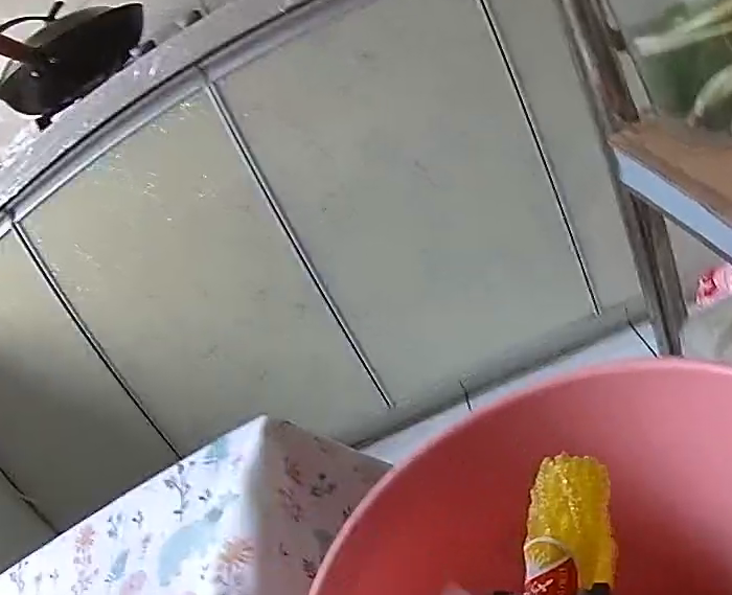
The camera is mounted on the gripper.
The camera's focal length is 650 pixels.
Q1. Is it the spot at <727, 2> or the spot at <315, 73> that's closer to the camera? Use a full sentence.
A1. The spot at <727, 2> and the spot at <315, 73> differ in depth, and the closer of them is the spot at <727, 2>.

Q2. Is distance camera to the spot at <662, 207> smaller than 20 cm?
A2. No.

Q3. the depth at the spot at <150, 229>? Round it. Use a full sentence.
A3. From the viewpoint of this photo, the spot at <150, 229> is 98 cm away.

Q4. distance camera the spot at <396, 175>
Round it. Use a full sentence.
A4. The distance from the camera to the spot at <396, 175> is 96 cm.

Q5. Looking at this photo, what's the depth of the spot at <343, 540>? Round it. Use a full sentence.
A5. The range from the camera to the spot at <343, 540> is 25 cm.

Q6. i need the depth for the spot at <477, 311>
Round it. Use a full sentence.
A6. The image puts the spot at <477, 311> at a depth of 105 cm.

